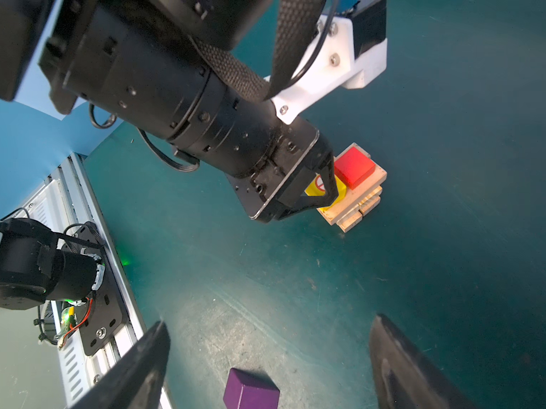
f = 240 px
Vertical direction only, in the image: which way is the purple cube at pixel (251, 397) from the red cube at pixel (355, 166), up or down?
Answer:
down
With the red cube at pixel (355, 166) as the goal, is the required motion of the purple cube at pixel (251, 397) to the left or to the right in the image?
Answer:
right
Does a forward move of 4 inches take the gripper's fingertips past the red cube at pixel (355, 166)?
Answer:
no
